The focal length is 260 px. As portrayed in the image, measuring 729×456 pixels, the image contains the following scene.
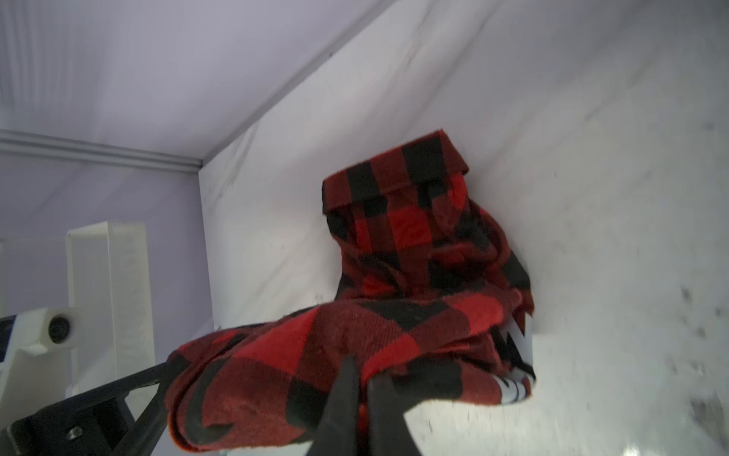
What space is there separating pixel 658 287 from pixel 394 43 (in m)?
0.30

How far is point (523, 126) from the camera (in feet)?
0.70

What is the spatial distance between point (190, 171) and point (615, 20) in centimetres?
79.4

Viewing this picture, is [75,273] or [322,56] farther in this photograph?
[75,273]

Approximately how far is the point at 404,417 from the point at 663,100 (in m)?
0.24

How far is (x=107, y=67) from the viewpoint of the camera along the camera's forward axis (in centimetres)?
35.2

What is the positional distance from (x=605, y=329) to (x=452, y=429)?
0.17 m

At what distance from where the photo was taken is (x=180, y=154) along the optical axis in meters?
0.63

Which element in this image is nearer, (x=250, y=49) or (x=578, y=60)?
(x=578, y=60)

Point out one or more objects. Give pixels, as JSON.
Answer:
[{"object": "shirt", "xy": [394, 315]}]

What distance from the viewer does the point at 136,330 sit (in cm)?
46.0

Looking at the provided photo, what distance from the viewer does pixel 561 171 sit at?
0.20 meters

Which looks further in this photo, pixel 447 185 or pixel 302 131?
pixel 302 131

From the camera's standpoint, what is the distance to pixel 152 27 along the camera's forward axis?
30.9 cm

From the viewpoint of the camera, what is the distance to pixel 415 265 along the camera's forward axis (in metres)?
0.25

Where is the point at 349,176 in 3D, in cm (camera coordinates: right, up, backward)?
(-1.3, 4.8, -29.0)

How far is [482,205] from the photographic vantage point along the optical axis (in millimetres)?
236

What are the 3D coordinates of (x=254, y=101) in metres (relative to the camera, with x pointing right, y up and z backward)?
(-0.194, 0.208, -0.472)
